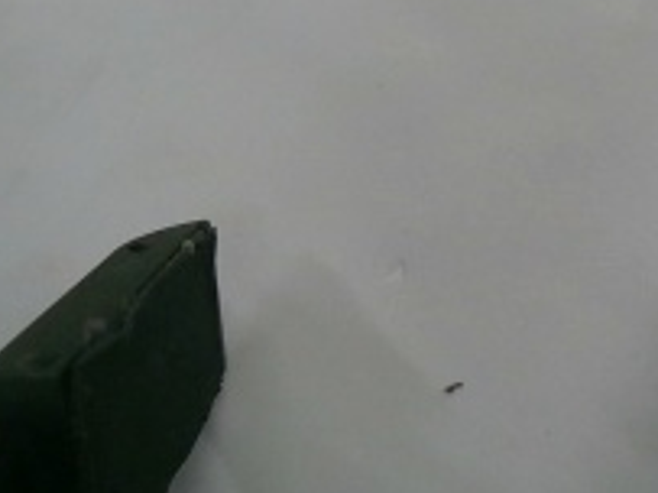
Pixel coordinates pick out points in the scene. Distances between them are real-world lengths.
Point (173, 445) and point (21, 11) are 10.3 centimetres apart.
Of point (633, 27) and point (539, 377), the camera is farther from point (633, 27).
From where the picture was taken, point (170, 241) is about 8.7 centimetres away.
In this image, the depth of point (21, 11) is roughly 14.5 centimetres.
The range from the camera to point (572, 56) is 12.3 centimetres.
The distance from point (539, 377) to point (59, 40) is 10.8 centimetres.
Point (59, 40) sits 14.0 centimetres from the camera.
